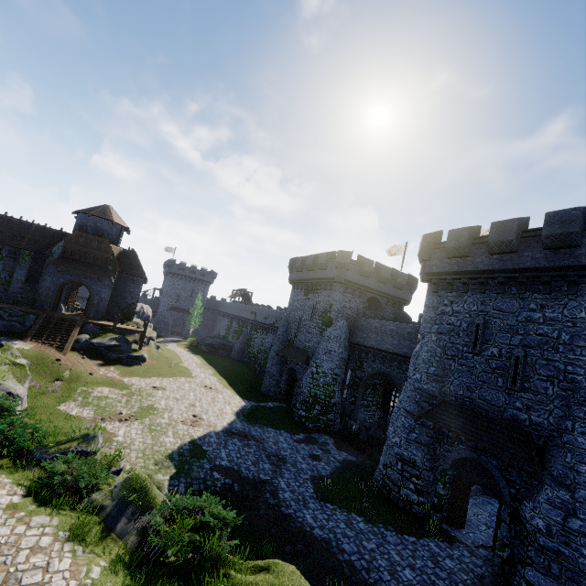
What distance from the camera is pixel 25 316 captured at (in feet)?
88.2

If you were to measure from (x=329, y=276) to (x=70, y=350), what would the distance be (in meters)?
25.3

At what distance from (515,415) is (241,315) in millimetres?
49906

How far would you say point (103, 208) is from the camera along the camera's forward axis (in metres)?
36.9

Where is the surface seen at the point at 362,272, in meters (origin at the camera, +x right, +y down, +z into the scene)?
(6.99, -2.08, 29.62)

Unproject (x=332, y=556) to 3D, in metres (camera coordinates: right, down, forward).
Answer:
(1.63, 10.76, 11.98)

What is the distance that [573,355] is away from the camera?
42.9ft

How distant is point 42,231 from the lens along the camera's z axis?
3362cm

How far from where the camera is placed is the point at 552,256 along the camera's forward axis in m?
14.2

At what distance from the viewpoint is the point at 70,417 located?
55.5 ft

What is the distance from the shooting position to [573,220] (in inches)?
528

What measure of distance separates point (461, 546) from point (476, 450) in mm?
4639

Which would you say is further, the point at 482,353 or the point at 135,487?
the point at 482,353

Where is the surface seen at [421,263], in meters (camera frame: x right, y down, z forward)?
(9.30, -2.15, 21.17)

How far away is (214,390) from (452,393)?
2223 centimetres

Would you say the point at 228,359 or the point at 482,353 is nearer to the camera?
the point at 482,353

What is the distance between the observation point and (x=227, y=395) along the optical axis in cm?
2988

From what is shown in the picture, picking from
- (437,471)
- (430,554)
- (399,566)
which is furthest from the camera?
(437,471)

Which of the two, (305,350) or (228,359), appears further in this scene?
(228,359)

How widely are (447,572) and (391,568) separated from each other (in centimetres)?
276

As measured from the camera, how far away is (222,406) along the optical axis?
26.1 metres

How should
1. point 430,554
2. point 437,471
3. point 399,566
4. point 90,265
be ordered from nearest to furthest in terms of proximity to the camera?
point 399,566
point 430,554
point 437,471
point 90,265

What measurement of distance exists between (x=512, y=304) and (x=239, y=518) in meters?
16.2
